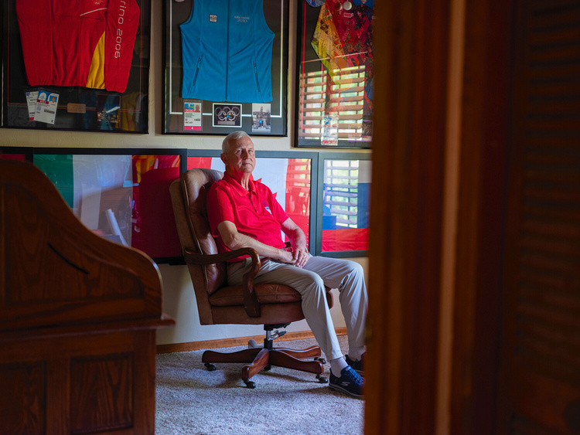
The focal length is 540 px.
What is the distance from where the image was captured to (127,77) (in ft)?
10.7

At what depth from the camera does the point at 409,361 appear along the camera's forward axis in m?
0.79

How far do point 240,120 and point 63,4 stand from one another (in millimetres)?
1236

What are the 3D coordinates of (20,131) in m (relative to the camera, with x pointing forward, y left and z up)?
(3.07, 1.53, 0.49)

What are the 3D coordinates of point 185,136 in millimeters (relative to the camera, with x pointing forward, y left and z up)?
(3465, 668, 522)

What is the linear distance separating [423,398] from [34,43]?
3.01 m

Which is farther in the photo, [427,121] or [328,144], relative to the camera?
[328,144]

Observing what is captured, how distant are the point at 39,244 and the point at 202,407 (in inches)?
70.4

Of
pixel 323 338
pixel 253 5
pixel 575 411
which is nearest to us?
pixel 575 411

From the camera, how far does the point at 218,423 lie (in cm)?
251

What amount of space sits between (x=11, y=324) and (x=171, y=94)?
2.49 meters

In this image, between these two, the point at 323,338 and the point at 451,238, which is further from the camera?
the point at 323,338

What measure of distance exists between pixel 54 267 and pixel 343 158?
3004mm

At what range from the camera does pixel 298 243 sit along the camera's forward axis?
342cm

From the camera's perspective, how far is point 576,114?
0.70m

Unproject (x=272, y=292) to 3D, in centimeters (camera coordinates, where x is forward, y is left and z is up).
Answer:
(290, 9, -40)

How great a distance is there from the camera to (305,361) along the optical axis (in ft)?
10.1

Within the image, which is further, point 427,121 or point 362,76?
point 362,76

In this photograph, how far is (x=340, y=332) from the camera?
4.01 meters

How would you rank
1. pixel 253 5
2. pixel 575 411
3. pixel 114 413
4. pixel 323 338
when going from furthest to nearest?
pixel 253 5 → pixel 323 338 → pixel 114 413 → pixel 575 411

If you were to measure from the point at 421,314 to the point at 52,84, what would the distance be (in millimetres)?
2893

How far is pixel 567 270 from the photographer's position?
707 mm

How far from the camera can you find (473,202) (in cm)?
76
